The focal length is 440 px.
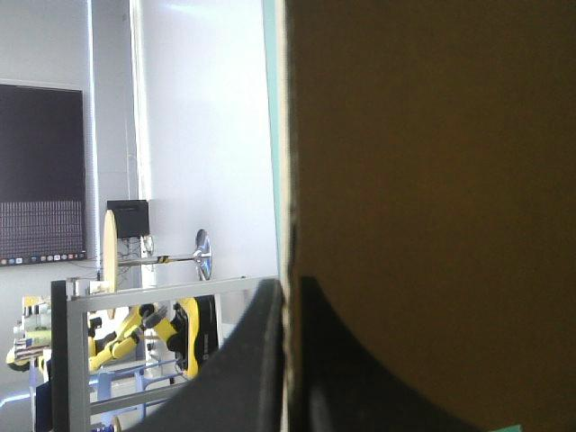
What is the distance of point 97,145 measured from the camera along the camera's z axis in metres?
3.789

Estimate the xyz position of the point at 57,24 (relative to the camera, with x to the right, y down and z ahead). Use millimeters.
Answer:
(-1855, -1384, 3675)

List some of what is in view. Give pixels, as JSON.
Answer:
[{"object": "board", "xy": [433, 161]}]

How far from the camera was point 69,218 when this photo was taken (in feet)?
12.022

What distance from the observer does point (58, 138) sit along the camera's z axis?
366.7cm

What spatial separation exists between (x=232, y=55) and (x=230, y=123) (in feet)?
1.333

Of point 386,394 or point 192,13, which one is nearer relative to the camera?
point 386,394

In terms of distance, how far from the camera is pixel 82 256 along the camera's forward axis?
369.3 centimetres

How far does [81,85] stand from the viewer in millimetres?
3740

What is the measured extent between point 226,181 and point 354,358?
2.737m

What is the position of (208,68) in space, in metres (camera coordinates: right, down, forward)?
(-0.502, -0.827, 2.949)

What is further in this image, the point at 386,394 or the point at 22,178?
the point at 22,178

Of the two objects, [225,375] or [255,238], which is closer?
[225,375]

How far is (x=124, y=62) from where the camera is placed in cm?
391.4

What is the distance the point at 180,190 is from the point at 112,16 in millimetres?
1745

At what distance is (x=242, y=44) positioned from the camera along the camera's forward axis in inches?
101.41

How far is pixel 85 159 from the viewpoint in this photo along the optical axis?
375.6 cm

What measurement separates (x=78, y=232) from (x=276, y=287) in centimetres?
396.0
